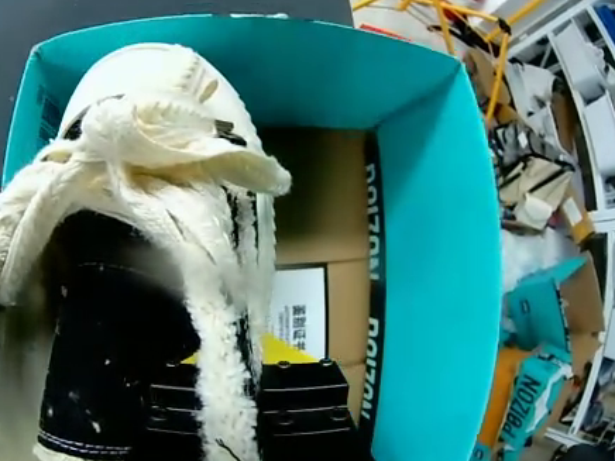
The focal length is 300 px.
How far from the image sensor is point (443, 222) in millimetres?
214

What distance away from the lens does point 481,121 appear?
175 millimetres

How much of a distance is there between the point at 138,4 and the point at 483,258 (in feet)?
1.470

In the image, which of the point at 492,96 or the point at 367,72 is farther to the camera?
the point at 492,96

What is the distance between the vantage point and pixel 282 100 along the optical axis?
229 mm

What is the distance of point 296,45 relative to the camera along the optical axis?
15.6 centimetres

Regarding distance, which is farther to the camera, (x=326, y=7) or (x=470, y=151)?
(x=326, y=7)

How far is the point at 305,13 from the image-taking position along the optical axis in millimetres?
317

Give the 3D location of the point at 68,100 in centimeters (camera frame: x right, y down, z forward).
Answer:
(-15.8, -9.1, 14.0)

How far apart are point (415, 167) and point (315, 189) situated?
0.101 metres

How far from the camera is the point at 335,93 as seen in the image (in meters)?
0.223

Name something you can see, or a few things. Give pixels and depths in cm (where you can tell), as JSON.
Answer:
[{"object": "white label", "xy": [296, 308], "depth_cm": 28.1}, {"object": "shoe", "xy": [131, 217]}]

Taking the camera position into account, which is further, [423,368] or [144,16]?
[144,16]

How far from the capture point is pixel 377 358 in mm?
276

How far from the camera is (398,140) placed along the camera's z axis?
0.260 m

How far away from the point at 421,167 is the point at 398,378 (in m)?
0.190

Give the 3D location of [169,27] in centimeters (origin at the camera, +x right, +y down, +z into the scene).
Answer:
(-6.7, -10.8, 11.8)

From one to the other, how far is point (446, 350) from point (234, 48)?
25.5 centimetres
